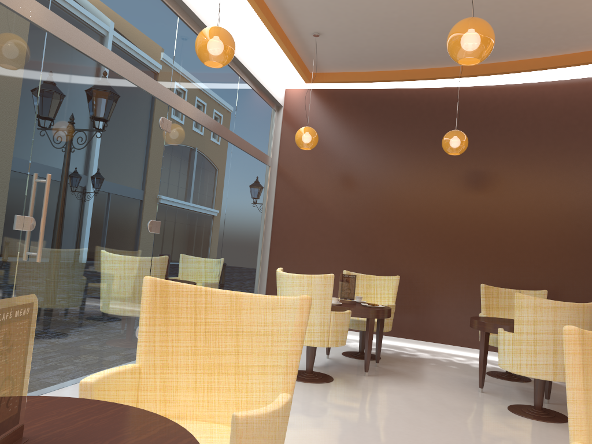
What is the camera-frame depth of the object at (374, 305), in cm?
552.3
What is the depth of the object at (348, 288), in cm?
563.4
